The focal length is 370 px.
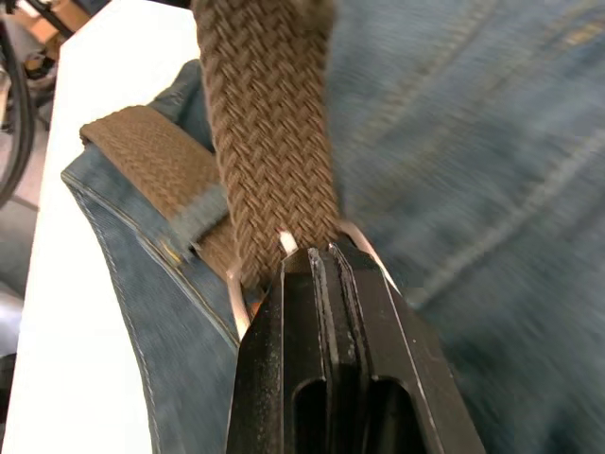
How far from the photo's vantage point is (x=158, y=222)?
5.53 inches

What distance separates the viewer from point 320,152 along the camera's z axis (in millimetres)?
96

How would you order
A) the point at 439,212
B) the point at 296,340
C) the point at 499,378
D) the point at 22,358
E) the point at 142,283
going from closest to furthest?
the point at 296,340
the point at 499,378
the point at 439,212
the point at 142,283
the point at 22,358

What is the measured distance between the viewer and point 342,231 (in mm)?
101

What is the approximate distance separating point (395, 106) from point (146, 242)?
105 millimetres

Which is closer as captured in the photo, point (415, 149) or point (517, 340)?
point (517, 340)

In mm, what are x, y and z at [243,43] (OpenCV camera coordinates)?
(-14, -41, 84)

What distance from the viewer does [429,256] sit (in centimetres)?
9.9

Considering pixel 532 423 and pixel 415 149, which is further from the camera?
pixel 415 149

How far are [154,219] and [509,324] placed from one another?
12.2cm

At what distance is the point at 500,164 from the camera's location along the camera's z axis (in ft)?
0.338

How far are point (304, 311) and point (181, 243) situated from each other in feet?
0.222

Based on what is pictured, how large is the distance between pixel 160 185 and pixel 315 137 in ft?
0.228

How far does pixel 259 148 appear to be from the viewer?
90 millimetres

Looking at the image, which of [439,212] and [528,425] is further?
[439,212]

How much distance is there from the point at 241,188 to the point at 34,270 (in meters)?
0.258

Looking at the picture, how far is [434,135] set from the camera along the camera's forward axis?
11.6 centimetres

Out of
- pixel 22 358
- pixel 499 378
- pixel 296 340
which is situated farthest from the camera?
pixel 22 358

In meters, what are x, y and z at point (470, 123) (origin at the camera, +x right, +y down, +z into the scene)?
(0.051, -0.031, 0.113)

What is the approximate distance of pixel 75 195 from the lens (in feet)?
0.584

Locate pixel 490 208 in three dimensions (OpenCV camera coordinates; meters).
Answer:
(0.050, -0.004, 0.099)

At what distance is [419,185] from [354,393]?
0.069 m

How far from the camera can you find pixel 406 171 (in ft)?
0.373
